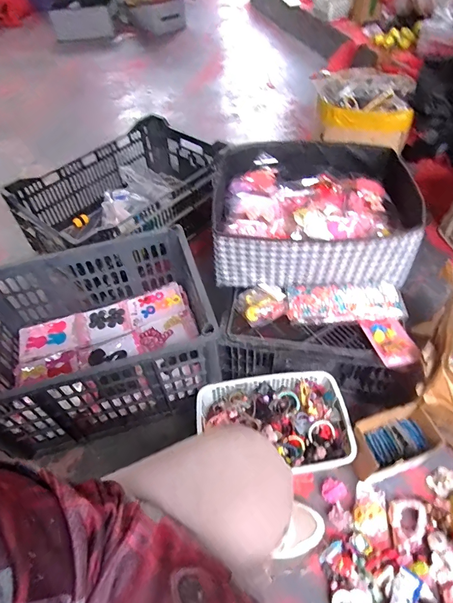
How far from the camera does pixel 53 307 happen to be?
0.96 meters

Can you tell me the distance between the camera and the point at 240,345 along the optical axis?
2.541ft

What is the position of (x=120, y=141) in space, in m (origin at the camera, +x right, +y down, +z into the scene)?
(-0.364, -0.554, 1.292)

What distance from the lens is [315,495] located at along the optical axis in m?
0.74

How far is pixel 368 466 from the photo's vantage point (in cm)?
76.1

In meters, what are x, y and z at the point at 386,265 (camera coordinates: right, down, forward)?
(0.322, -0.073, 0.753)

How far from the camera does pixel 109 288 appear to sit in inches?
38.66

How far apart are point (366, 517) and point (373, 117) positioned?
115.3 cm

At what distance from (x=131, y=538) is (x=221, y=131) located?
5.759 feet

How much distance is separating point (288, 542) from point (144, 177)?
111.7cm

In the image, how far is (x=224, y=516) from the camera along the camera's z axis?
32.9cm

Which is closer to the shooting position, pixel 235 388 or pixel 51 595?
pixel 51 595

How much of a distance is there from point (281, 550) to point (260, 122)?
1.69 m

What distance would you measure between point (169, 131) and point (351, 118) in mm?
621

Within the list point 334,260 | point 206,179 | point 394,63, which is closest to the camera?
point 334,260

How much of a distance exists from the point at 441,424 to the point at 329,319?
0.31m

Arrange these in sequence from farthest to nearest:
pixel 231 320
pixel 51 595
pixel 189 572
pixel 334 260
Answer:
pixel 231 320 → pixel 334 260 → pixel 189 572 → pixel 51 595

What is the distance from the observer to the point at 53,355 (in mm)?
914

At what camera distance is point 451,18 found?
1.61 m

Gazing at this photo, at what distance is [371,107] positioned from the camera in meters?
1.24

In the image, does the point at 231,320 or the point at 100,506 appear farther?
the point at 231,320

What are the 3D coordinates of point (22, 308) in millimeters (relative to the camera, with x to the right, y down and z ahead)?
(-502, 17, 923)

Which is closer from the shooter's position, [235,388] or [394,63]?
[235,388]
